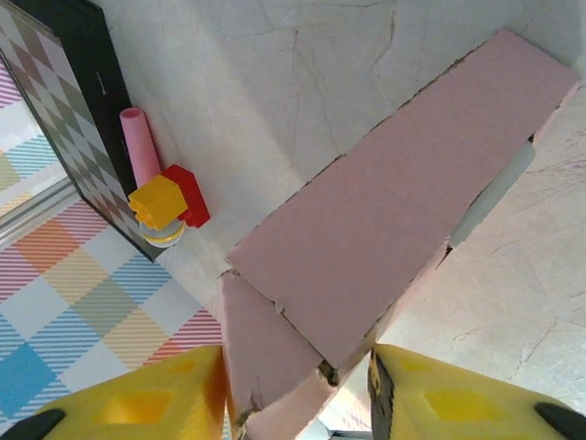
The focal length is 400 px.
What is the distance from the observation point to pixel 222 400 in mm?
89

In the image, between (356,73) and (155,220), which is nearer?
(356,73)

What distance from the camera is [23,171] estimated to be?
0.717m

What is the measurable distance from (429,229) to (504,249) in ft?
0.421

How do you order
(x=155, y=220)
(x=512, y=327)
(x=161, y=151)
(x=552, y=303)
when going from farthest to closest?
(x=161, y=151)
(x=155, y=220)
(x=512, y=327)
(x=552, y=303)

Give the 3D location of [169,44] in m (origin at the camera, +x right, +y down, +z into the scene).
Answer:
(-0.087, -0.125, 0.278)

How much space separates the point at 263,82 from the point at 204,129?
10.0 centimetres

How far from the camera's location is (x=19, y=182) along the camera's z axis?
0.729 m

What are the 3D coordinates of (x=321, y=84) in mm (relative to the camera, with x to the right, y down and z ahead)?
(15, -72, 210)

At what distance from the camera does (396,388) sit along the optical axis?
0.233ft

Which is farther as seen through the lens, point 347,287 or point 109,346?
point 109,346

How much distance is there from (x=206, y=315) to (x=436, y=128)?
29.60 inches

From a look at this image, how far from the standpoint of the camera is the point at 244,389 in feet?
0.250

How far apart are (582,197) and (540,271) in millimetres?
49

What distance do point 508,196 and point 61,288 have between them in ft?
2.637

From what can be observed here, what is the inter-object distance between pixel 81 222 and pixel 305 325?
2.824ft

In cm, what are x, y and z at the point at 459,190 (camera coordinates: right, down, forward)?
(4.3, -0.8, 10.2)

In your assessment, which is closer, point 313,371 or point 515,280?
point 313,371

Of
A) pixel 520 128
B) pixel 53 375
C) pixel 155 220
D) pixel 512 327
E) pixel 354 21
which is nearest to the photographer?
pixel 520 128

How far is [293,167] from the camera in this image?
27.4cm

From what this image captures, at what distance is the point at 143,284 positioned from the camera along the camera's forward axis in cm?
79.4

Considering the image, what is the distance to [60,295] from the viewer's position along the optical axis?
2.456ft

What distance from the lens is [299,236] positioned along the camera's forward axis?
0.299ft
